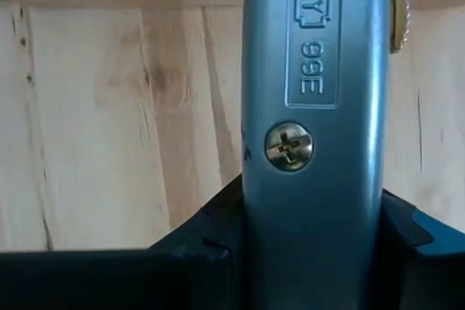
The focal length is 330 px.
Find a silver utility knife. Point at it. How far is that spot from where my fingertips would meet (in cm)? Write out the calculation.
Where the fingertips would meet: at (299, 182), depth ≈ 10.9 cm
Silver utility knife: at (316, 26), depth ≈ 6.6 cm
Ahead = object depth − fingertip depth = 6.6 − 10.9 = -4.3 cm
Right of the fingertips ≈ -0.1 cm
Down from the fingertips ≈ -3.8 cm
Distance = √(ahead² + right² + down²) = √((-4.3)² + (-0.1)² + (-3.8)²) = 5.7 cm
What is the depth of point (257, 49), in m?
0.068
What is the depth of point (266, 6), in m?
0.067
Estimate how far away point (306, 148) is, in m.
0.067
